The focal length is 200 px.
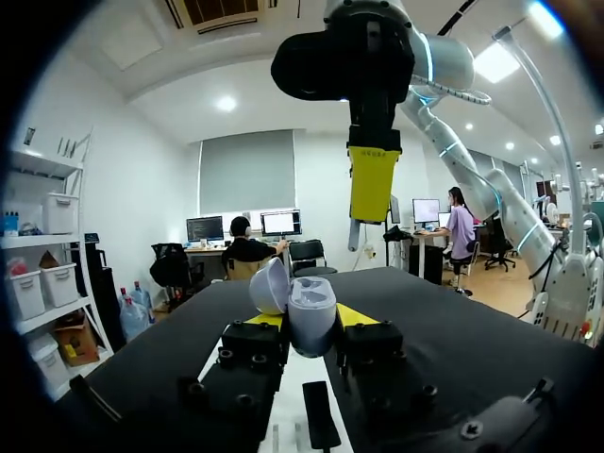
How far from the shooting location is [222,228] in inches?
98.56

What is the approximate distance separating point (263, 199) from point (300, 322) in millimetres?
2846

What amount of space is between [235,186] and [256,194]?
35.6cm

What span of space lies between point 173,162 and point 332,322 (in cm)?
322.4

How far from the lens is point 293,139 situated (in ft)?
9.26

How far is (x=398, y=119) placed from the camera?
8.263 ft

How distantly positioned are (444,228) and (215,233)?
301.6 cm

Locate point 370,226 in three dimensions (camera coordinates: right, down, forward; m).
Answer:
(0.906, -0.067, 2.961)

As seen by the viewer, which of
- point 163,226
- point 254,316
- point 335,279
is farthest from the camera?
point 163,226

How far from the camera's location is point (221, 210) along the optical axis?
9.065 ft

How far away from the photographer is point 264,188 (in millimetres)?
2807

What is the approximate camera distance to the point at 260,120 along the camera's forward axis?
2.43 m

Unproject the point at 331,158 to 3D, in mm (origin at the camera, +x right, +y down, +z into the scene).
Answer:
(310, -1100, 2877)

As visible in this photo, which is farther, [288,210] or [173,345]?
[288,210]

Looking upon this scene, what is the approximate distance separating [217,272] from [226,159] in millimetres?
1685

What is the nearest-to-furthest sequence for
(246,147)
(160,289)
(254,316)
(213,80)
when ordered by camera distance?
(254,316)
(213,80)
(160,289)
(246,147)

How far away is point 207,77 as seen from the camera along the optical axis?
1334 millimetres

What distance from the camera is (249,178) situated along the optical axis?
278.4cm

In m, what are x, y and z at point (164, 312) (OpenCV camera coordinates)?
(-1.724, 0.970, 1.718)

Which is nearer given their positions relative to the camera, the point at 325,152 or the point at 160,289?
the point at 160,289

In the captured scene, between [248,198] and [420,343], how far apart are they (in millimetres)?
2855

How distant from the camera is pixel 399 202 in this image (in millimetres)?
2855

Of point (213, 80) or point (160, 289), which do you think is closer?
point (213, 80)
